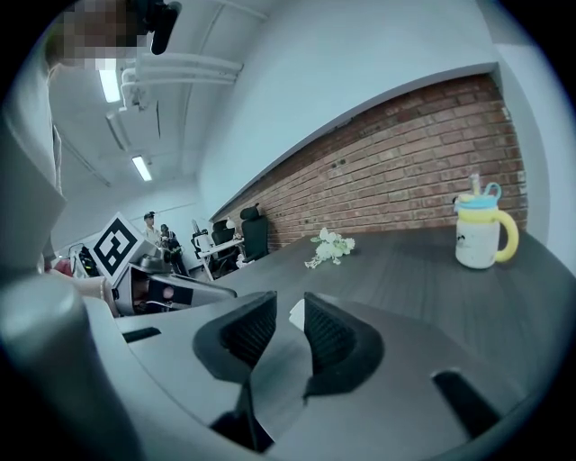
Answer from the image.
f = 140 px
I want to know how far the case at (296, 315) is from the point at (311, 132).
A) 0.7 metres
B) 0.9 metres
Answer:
B
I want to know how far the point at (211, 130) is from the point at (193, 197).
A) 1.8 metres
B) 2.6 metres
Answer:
B
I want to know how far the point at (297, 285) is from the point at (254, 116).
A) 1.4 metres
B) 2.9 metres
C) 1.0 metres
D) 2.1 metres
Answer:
A
